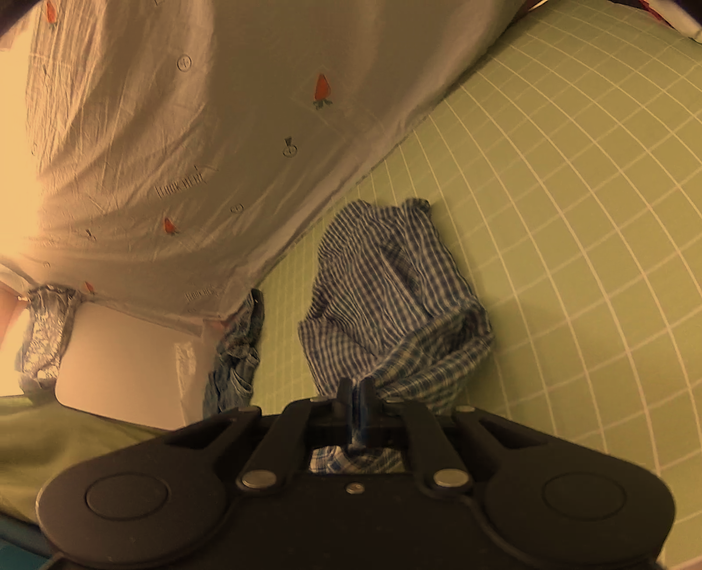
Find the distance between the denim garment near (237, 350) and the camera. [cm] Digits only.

72.3

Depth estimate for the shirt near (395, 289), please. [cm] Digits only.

37.2

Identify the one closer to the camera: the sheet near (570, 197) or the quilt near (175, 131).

sheet

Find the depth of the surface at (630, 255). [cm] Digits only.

19.0

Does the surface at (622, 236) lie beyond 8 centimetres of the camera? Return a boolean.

True

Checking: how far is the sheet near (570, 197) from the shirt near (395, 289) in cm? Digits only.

21.6

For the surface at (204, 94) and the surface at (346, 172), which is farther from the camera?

surface at (346, 172)

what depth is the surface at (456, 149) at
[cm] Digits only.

39.0

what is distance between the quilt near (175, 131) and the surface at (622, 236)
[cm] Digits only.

62.6

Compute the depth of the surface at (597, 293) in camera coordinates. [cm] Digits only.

21.0

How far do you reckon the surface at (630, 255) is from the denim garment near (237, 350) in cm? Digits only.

74.5

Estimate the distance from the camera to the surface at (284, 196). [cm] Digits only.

65.4

